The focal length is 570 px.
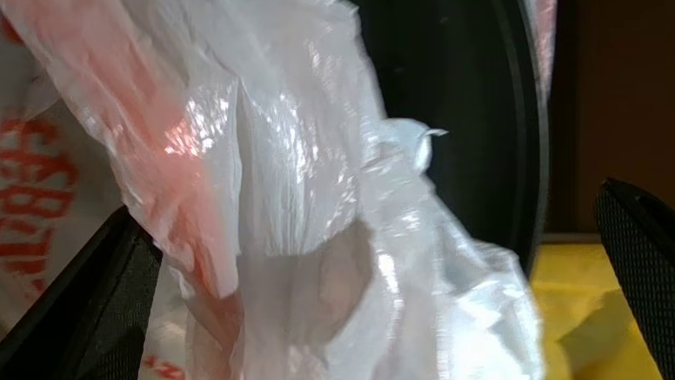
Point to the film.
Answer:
(296, 275)

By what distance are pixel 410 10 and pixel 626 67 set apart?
815mm

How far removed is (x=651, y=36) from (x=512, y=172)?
83.2 centimetres

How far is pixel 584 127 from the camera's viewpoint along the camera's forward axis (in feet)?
3.526

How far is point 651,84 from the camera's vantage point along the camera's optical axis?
101.6 cm

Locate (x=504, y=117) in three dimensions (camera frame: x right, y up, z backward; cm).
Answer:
(10.9, 4.7, -37.6)

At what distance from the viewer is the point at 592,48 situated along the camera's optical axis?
1.063 meters

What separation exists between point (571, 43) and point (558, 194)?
11.35 inches

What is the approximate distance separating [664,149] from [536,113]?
0.782m

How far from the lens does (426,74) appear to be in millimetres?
386

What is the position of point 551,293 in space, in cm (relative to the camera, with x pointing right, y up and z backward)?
(30.5, -14.8, -80.0)

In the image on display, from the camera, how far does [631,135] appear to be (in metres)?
1.019

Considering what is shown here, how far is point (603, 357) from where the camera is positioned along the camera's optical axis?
2.593ft

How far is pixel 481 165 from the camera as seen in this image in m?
0.385

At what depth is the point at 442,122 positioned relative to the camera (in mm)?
391
